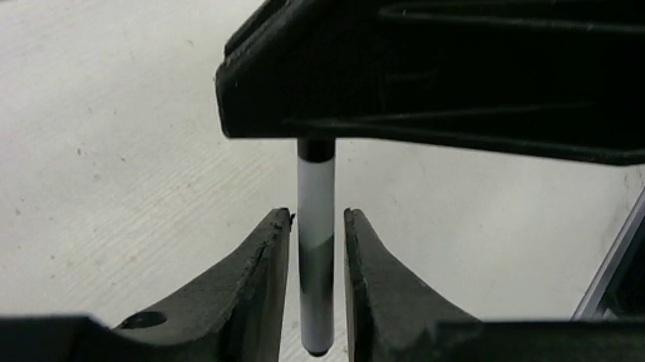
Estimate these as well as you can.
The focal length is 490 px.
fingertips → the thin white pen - 2.5 centimetres.
